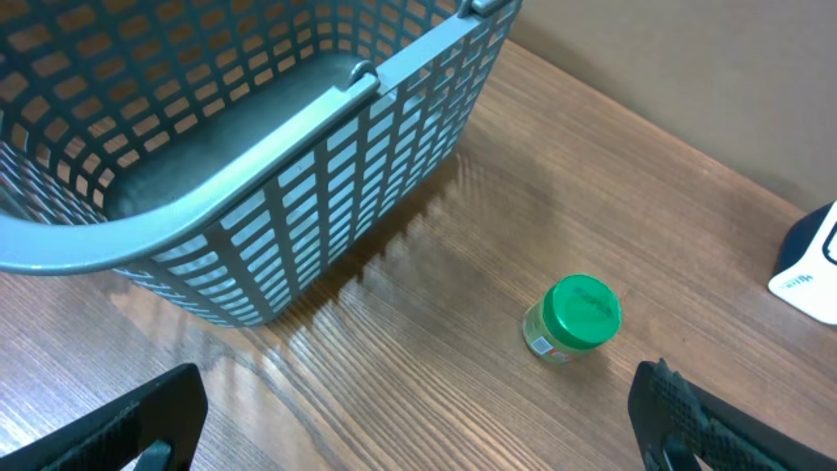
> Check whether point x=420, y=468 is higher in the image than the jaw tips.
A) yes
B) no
B
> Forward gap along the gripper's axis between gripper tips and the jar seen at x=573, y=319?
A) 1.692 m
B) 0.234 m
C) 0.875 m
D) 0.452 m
B
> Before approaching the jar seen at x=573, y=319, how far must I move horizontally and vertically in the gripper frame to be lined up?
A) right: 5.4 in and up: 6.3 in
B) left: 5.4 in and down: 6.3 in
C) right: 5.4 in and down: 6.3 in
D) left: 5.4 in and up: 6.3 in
C
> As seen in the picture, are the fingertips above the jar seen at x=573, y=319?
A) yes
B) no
B
